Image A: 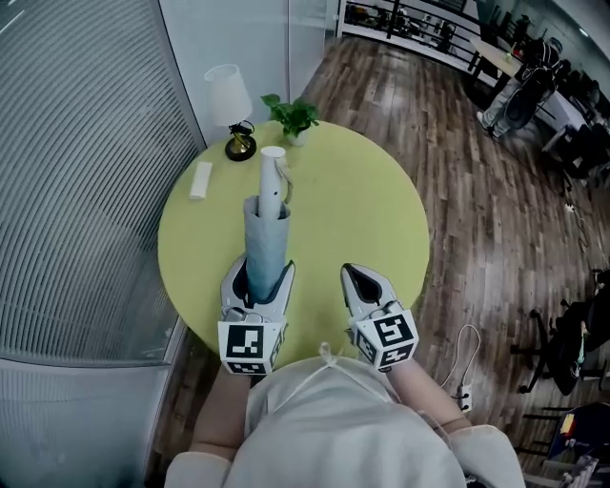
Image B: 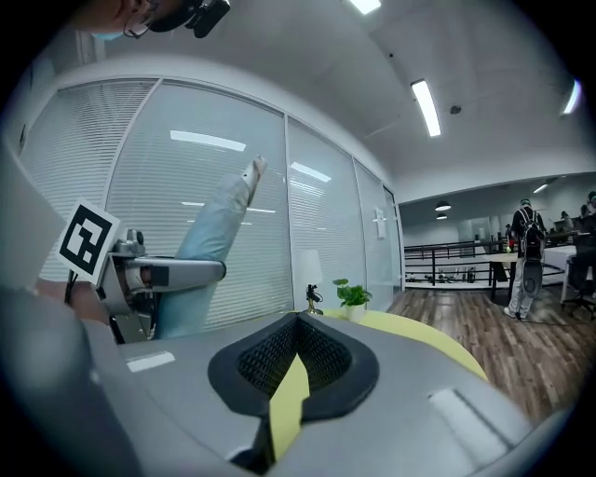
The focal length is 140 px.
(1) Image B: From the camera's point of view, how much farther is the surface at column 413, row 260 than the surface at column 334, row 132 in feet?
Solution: about 5.2 ft
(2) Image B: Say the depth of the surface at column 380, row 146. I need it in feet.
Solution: about 8.6 ft
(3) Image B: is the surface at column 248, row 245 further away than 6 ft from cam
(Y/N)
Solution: N
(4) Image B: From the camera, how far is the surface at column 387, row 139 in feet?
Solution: about 7.8 ft
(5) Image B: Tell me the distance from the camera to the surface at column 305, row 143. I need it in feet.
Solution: about 3.8 ft
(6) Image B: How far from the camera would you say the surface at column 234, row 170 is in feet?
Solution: about 2.5 ft
